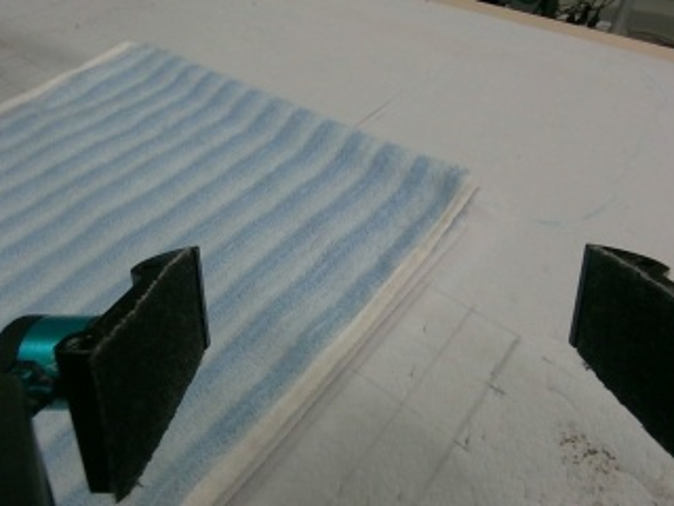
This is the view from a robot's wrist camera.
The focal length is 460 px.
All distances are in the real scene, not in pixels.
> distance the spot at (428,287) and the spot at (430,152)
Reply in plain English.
~91 millimeters
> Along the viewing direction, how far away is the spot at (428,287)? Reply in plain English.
Maybe 185 millimeters.
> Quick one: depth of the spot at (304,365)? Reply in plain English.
The camera is 164 millimeters from the spot at (304,365).
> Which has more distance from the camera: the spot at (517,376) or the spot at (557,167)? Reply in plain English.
The spot at (557,167) is further away.
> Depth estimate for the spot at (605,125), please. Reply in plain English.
257 millimeters or so.
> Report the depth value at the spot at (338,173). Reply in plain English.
234 millimeters from the camera.
